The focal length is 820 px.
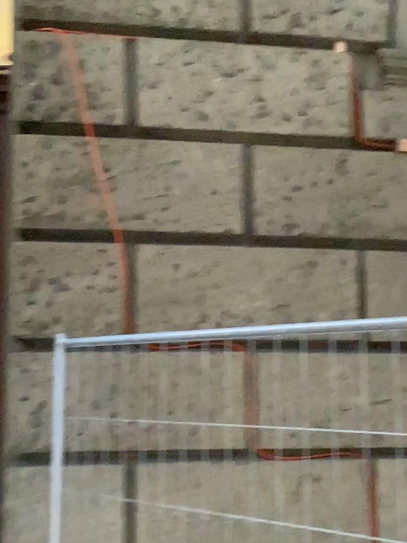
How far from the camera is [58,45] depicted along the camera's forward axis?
390 centimetres

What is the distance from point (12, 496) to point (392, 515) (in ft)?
6.36

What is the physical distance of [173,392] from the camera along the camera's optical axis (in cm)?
372

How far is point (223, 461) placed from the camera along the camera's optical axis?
3599mm

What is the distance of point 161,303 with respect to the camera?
379 cm

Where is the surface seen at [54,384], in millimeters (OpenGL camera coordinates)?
(-598, -453, -3263)

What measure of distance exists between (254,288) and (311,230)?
1.36ft

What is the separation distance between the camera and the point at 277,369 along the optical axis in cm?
376

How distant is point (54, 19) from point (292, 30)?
1.18 metres

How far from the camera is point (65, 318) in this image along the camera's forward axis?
376cm

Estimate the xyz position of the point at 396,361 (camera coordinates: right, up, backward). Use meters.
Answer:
(0.93, -0.43, -3.93)

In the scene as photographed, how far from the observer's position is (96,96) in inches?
154

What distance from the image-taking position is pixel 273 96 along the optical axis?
407cm

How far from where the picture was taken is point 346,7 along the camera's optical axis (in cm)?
425

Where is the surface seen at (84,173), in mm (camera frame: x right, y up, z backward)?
(-555, 461, -3832)

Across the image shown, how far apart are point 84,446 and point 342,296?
1.41 metres
